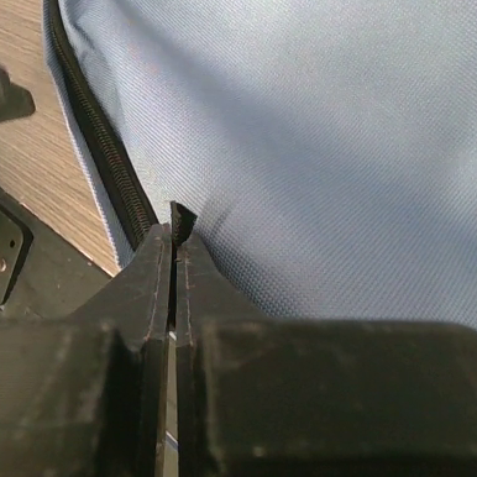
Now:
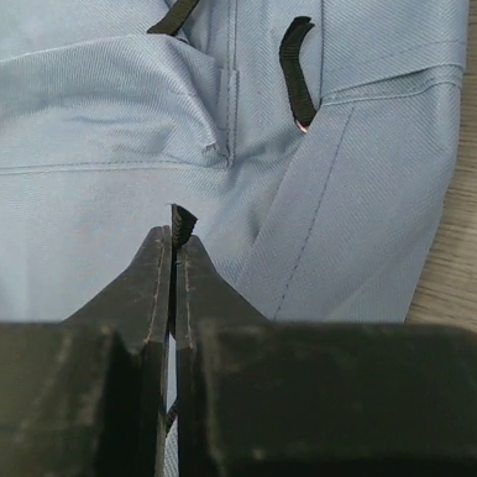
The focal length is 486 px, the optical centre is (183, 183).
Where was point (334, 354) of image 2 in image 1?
on the gripper
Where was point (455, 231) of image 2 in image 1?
out of view
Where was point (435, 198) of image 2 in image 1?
out of view
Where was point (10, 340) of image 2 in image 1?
on the gripper
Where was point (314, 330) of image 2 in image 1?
on the gripper
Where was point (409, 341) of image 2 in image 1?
on the gripper
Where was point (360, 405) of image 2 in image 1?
on the gripper
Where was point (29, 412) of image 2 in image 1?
on the gripper
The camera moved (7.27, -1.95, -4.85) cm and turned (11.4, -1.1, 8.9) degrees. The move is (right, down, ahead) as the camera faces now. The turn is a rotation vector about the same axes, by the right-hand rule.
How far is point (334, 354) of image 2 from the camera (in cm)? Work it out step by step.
Match in image 1: it moves with the camera, so can't triangulate
Estimated depth: about 3.3 cm
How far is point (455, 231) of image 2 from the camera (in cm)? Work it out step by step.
Match in image 1: out of view, so can't triangulate
Estimated depth: about 20.6 cm
